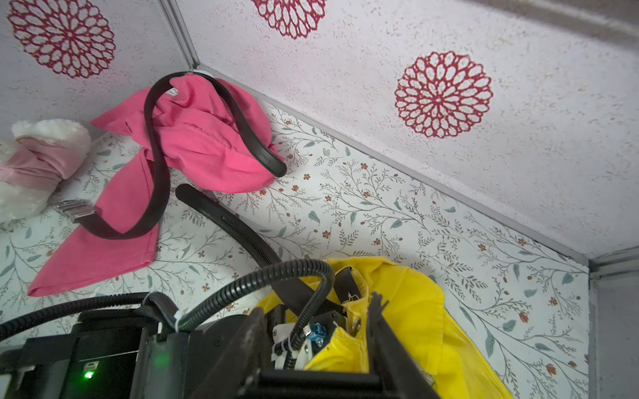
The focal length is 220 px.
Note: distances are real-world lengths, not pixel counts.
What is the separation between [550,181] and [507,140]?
0.395ft

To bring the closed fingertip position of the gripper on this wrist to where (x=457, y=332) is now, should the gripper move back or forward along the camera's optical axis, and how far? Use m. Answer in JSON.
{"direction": "forward", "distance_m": 0.284}

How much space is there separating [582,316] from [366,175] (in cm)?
47.6

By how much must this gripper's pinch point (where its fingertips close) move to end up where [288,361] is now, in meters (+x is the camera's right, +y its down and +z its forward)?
(-0.020, 0.053, 0.053)

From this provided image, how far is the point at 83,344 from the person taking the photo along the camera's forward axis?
157 millimetres

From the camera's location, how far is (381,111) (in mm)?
529

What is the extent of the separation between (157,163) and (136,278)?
212mm

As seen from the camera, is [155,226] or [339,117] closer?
[155,226]

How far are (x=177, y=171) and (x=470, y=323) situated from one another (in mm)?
684

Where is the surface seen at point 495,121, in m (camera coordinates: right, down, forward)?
(0.335, -0.130, 0.420)

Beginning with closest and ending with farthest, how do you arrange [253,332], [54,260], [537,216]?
[253,332]
[54,260]
[537,216]

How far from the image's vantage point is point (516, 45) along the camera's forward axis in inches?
13.19

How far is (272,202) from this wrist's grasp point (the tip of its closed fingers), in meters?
0.426

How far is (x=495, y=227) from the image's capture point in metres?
0.499

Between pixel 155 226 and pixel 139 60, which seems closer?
pixel 155 226

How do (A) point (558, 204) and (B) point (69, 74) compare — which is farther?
(B) point (69, 74)

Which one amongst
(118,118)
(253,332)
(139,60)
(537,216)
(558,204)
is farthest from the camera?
(139,60)

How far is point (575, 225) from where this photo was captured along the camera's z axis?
47.2 cm

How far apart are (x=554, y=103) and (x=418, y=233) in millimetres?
298

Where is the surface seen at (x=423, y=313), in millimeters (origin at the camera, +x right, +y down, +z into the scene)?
(171, 177, 358)

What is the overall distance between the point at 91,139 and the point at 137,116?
14.8 cm

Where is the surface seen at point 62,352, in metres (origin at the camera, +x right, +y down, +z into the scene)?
(-0.172, 0.099, 0.151)

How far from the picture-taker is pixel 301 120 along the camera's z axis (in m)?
0.628

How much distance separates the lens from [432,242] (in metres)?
0.476

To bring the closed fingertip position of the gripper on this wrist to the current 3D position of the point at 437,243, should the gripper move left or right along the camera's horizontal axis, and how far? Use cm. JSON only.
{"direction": "right", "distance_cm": 25.5}

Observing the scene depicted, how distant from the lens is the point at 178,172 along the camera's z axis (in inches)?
20.98

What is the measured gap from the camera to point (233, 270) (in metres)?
0.436
